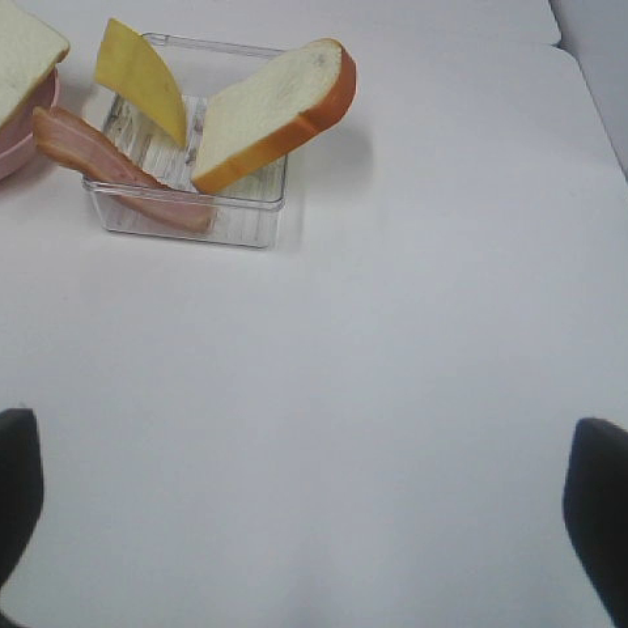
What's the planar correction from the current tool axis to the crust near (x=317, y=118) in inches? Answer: right: 0.5; up: 1.0
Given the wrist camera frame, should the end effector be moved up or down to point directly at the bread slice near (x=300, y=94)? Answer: up
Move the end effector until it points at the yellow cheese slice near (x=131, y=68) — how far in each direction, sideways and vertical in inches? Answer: left: 4.9; up: 2.0
